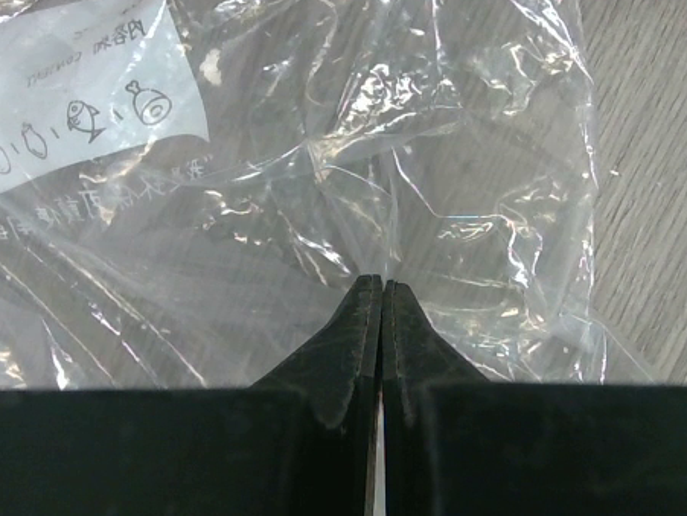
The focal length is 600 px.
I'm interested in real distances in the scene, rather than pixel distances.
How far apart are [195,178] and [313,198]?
36 mm

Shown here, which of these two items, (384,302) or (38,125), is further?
(38,125)

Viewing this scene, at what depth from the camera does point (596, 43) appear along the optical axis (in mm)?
162

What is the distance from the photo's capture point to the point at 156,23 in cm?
17.6

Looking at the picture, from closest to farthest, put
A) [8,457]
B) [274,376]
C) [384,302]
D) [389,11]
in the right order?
[8,457], [274,376], [384,302], [389,11]

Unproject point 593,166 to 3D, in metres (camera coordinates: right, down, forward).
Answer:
(0.073, -0.027, 0.168)

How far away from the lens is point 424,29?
16.6 cm

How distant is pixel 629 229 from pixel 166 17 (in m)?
0.15

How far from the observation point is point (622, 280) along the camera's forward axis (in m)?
0.17

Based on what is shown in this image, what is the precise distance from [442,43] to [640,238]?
8.1 cm

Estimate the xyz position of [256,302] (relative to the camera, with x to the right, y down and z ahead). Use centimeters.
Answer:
(-2.6, 1.3, 18.7)

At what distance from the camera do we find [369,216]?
0.582ft

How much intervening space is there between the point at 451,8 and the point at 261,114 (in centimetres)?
6.3

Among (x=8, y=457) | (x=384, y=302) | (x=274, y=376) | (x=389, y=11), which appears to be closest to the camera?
(x=8, y=457)

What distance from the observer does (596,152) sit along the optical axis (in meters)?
0.17

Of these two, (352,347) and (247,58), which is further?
(247,58)

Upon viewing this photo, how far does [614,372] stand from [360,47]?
12.3 centimetres

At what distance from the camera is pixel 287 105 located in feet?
0.57

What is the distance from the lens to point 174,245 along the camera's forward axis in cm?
18.7

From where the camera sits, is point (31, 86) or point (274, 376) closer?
point (274, 376)

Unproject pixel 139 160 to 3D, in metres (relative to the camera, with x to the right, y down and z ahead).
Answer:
(-0.061, -0.030, 0.184)

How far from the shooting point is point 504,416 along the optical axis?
3.4cm

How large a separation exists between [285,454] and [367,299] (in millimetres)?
95
